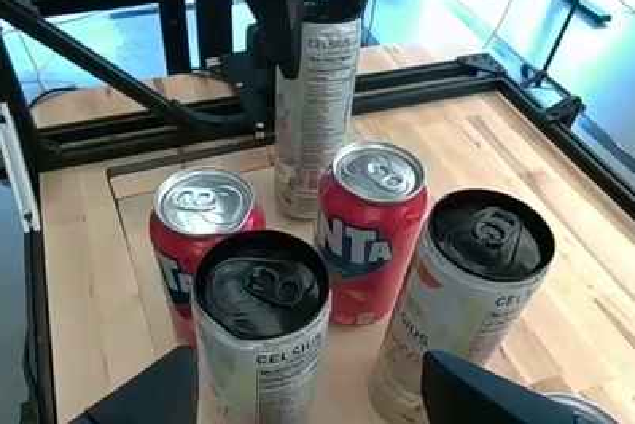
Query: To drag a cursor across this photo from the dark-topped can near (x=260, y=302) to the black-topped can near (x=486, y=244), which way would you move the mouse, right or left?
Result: Right
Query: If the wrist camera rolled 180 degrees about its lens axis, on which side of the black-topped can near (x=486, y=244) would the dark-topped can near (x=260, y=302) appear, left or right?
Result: Right
